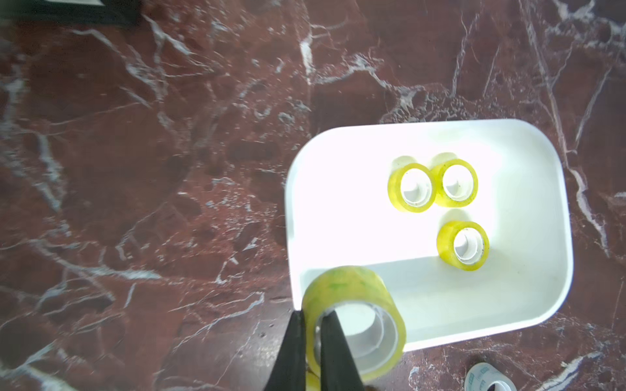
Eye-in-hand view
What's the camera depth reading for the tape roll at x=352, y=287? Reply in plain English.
I'd estimate 9.1 cm.

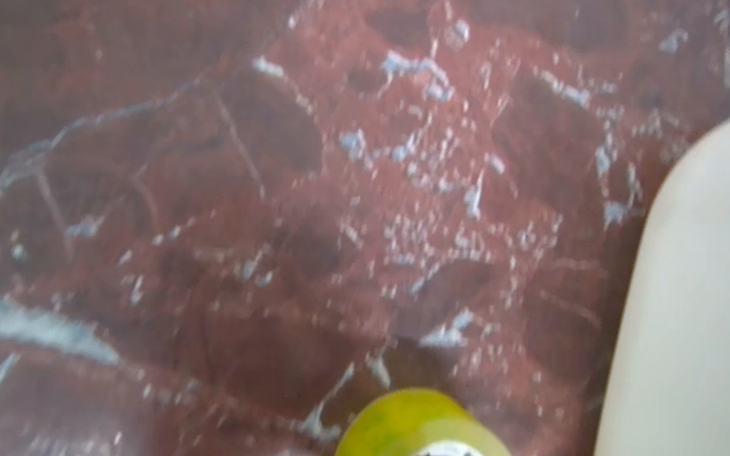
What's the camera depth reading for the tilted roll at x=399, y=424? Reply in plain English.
I'd estimate 10.2 cm.

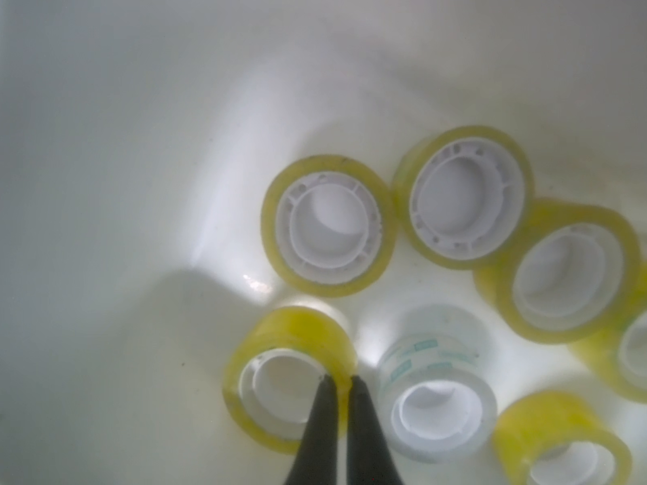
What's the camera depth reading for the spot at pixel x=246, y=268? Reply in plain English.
I'd estimate 11.3 cm.

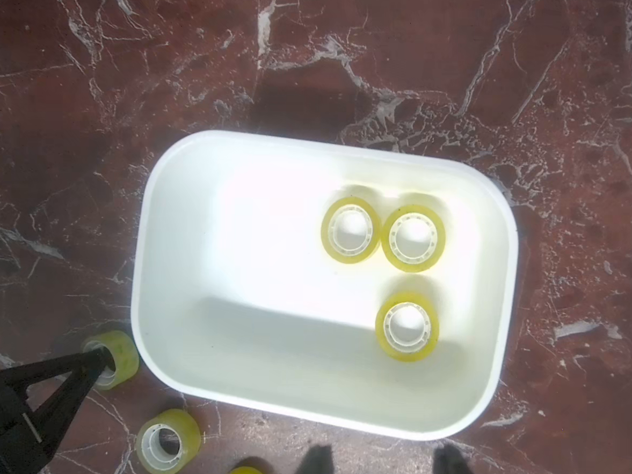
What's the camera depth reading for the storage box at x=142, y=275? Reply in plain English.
I'd estimate 26.8 cm.

